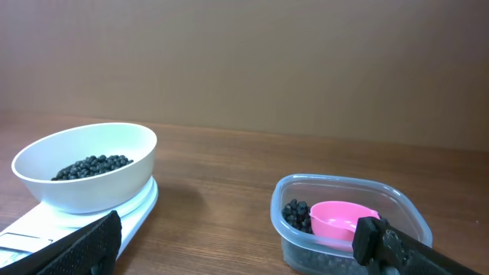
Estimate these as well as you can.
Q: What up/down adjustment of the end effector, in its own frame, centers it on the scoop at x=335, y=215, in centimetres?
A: 14.1 centimetres down
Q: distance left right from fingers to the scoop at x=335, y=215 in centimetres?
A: 11.3 centimetres to the right
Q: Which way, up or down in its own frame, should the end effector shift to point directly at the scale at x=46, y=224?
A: down
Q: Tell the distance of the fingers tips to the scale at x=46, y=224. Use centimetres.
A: 33.1 centimetres
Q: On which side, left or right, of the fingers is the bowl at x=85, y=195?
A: left
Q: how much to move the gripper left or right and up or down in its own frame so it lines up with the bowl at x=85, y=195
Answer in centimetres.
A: 17.5 centimetres to the left / 10.2 centimetres down
